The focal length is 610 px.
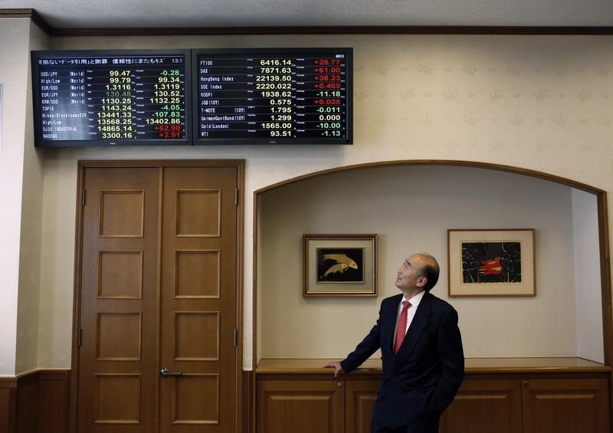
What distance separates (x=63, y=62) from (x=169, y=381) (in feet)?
7.22

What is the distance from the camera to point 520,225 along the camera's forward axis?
4625 mm

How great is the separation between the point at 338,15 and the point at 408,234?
65.6 inches

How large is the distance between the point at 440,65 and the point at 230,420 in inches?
108

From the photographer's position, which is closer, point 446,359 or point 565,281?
point 446,359

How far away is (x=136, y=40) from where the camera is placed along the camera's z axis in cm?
422

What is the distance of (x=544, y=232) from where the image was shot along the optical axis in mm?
4629

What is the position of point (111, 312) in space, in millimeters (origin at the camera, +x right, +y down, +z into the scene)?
(-1295, 636, 4066)

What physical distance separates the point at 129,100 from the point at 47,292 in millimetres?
1393

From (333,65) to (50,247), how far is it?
7.36 ft

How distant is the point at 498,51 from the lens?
4.19m

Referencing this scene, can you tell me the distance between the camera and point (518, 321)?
4.56 meters

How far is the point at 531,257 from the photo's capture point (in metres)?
4.59

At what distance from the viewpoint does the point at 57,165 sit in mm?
4160

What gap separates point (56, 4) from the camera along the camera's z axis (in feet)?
12.6

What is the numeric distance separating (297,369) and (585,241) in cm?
229

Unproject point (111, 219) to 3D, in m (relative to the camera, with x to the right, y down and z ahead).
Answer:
(-1.32, 0.02, 4.13)

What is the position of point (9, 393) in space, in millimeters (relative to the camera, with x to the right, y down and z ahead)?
(-1795, 1070, 3701)

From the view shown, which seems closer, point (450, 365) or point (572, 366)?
point (450, 365)

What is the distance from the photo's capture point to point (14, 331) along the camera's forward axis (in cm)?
378

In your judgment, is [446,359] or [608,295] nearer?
[446,359]
